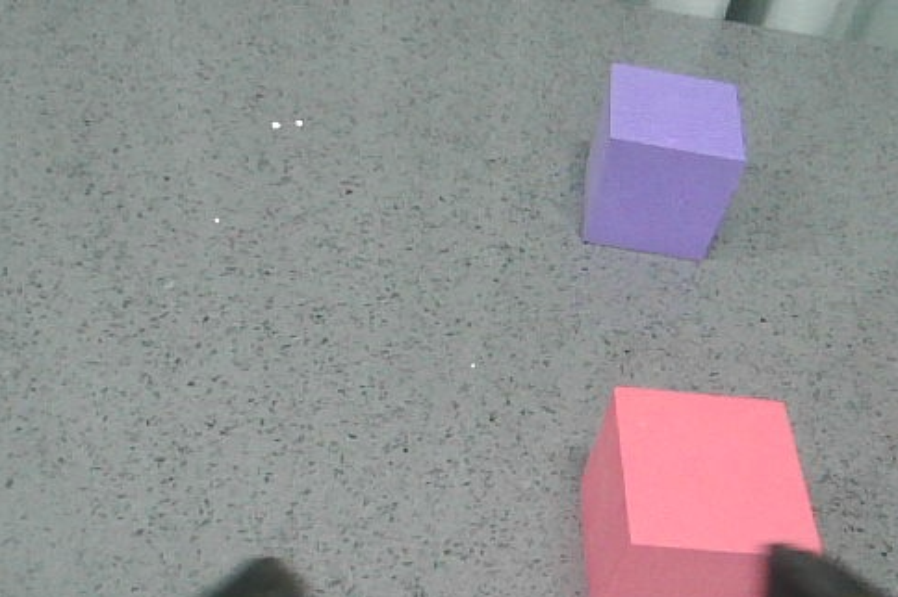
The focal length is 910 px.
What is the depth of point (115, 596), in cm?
28.9
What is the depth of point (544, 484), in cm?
34.1
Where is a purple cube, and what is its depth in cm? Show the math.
Pixel: (668, 147)
Edge pixels: (650, 251), (682, 76)
Span in the image = sqrt((682 - 650)**2 + (251 - 76)**2) = 178 px
Actual span ~ 8.1 cm
Depth = focal length * actual span / span in the image = 910 * 8.1 / 178 = 41.4 cm
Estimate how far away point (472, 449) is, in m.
0.346
